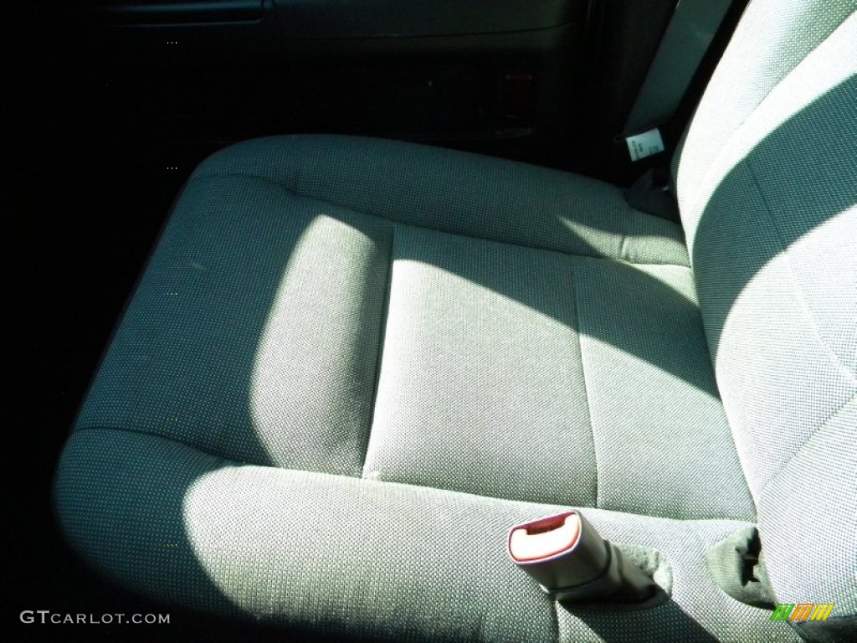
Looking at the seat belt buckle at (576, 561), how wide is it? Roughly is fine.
0.05 m
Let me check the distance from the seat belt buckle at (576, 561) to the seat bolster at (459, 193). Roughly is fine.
0.39 m
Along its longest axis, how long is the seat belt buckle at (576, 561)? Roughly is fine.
0.10 m
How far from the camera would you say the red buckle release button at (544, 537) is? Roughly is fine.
0.74 m
